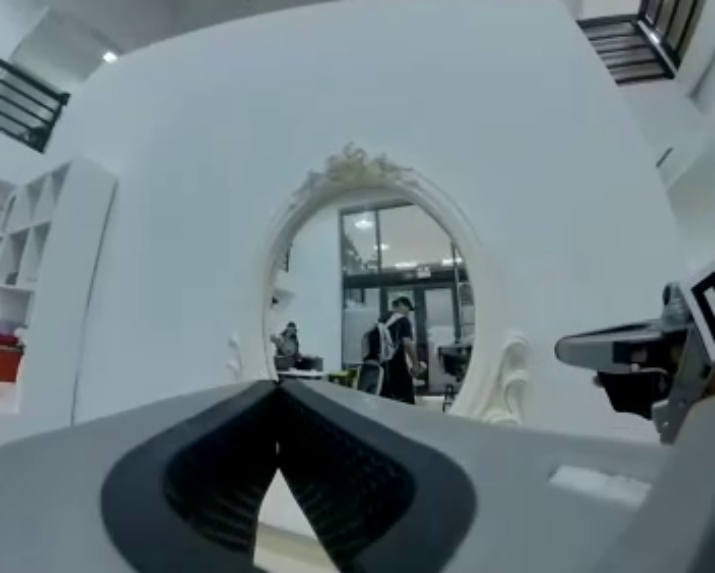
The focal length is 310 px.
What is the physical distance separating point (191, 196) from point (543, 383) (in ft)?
3.736

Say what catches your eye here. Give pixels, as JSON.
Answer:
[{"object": "mirror", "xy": [393, 291]}]

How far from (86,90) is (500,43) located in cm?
366.2

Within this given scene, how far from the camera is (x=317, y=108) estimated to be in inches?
33.03

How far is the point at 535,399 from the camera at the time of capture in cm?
57.4

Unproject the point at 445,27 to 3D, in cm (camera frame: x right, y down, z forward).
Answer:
(31.6, -75.9, 74.2)

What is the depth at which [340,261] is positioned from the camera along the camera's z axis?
29.16 inches

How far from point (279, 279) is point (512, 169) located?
60.0 cm

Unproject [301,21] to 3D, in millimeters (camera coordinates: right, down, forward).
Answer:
(-177, -1081, 956)

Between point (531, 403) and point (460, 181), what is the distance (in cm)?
47.4

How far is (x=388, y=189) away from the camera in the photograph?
663mm

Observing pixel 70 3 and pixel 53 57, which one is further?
pixel 53 57

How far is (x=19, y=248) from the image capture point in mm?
1060

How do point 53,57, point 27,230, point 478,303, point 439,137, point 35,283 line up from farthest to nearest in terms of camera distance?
point 53,57 → point 27,230 → point 35,283 → point 439,137 → point 478,303

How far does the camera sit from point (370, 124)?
2.529ft

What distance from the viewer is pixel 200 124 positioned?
102.7cm

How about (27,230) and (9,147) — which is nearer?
(27,230)

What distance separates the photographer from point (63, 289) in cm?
93.2
